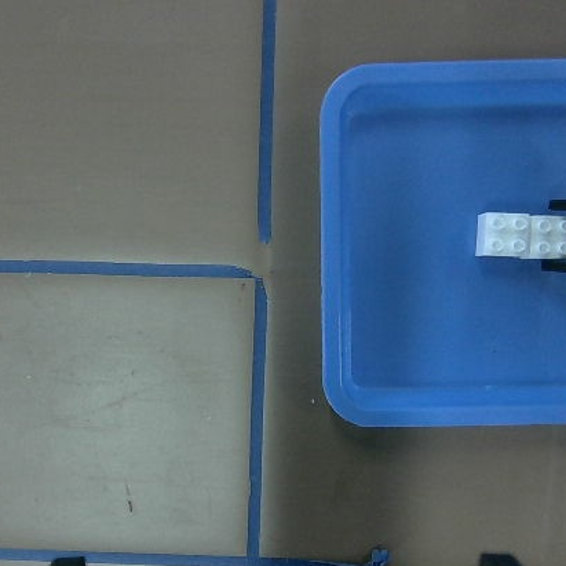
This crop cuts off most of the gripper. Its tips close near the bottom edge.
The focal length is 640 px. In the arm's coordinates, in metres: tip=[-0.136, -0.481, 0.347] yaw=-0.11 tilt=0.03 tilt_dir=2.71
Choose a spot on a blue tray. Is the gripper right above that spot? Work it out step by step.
Blue tray: pixel (445, 336)
Spot straight below the gripper: (264, 362)
Error right in the picture ≈ 0.143 m
Error up in the picture ≈ 0.020 m
Picture right, in the arm's axes = (cos(yaw), sin(yaw)) = (cos(-0.11), sin(-0.11)) = (0.994, -0.110)
Picture up, in the arm's axes = (-sin(yaw), cos(yaw)) = (0.110, 0.994)
Move = error right * picture right + error up * picture up = 0.143 * (0.994, -0.110) + 0.020 * (0.110, 0.994) = (0.144, 0.004) m
New position = tip + move = (-0.136, -0.481) + (0.144, 0.004) = (0.008, -0.477) m
Distance to move = sqrt(0.144^2 + 0.004^2) = 0.144 m
Lined up (within 0.02 m)? 0.144 >= 0.02, so no
